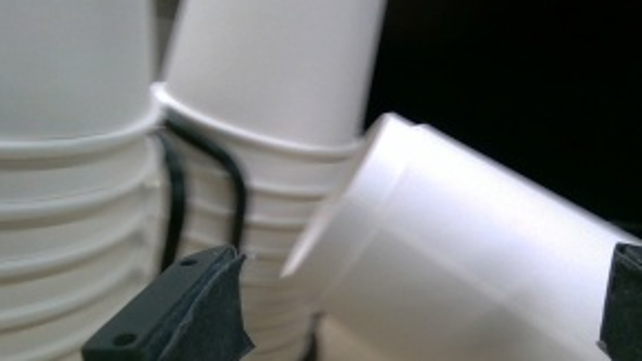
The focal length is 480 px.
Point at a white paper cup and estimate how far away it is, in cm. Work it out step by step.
Pixel: (277, 36)
Endpoints: (176, 28), (370, 64)
Size in the image = √((370 − 176)² + (64 − 28)²) = 197 px
True size ≈ 7.5 cm
Depth = focal length × true size / size in the image = 480 × 7.5 / 197 = 18.3 cm
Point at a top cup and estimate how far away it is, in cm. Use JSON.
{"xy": [32, 52], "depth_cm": 9.5}
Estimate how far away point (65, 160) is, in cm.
10.7
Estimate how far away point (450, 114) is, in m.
1.206
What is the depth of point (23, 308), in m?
0.116
